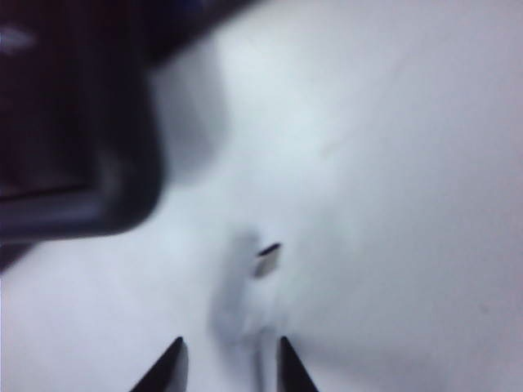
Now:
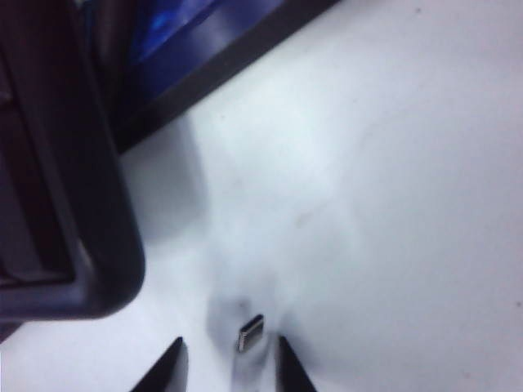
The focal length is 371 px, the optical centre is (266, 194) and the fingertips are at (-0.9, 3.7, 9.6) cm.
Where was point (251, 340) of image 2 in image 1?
[267, 267]
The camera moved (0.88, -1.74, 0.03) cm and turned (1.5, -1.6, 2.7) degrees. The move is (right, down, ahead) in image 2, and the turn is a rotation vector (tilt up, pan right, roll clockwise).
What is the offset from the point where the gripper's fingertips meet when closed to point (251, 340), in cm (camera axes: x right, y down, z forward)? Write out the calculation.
Match in image 1: (267, 267)
Lens distortion: small
Corrected for the turn = (267, 267) rotated by (-1.5, 1.6, -2.7) degrees = (281, 277)
Parallax in y = 277 - 340 = -63 px
Pixels from centre = 277 - 194 = 83 px
Depth = (focal length * move down - pixels from centre * move ahead) / parallax = (371 * (-1.74) - 83 * 0.03) / (-63) = (-645.54 - 2.49) / (-63) = -648.03 / (-63) = 10.3 cm
Right of the camera = (x - centre x) * depth / focal length = (251 - 266) * 10.3 / 371 = -0.4 cm
Down from the camera = (y - centre y) * depth / focal length = (340 - 194) * 10.3 / 371 = 4.1 cm
Offset = (right, down, depth) - fingertips = (-0.4, 4.1, 10.3) - (-0.9, 3.7, 9.6) = (0.5, 0.4, 0.7) cm
Would closing now pinch that exact spot? yes
